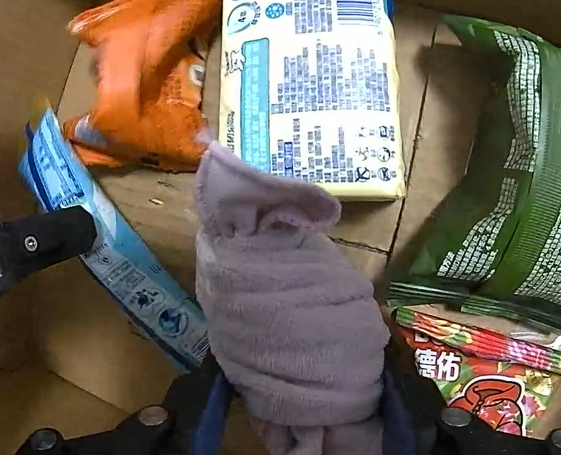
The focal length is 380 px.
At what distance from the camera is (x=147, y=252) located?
0.551ft

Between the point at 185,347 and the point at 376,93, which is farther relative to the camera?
the point at 185,347

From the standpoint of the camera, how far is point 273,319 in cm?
8.4

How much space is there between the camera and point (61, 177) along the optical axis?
0.533 feet

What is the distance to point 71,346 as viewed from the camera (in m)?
0.187

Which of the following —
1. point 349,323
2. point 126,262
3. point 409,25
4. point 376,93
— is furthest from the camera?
point 126,262

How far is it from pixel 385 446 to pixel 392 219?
3.47 inches

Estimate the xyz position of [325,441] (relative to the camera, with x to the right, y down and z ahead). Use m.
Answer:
(0.011, 0.056, 0.089)

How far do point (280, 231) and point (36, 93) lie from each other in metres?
0.185

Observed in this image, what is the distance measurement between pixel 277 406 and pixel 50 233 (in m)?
0.101

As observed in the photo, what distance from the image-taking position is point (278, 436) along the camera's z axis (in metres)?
0.092

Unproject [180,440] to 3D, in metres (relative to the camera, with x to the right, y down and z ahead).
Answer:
(-0.021, 0.043, 0.067)

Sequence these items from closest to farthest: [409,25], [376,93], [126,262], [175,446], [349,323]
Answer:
[175,446], [349,323], [376,93], [409,25], [126,262]

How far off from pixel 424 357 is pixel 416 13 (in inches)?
5.67

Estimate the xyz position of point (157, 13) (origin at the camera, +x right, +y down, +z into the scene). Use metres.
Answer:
(-0.056, -0.096, 0.145)

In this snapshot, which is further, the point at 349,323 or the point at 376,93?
the point at 376,93

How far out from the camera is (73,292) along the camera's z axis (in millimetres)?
188

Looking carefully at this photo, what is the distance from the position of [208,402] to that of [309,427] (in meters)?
0.028

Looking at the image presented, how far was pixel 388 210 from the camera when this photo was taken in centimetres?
14.6

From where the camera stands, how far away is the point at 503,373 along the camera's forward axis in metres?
0.123

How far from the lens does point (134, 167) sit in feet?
0.569

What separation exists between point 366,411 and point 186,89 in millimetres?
148

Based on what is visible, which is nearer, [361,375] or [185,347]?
[361,375]
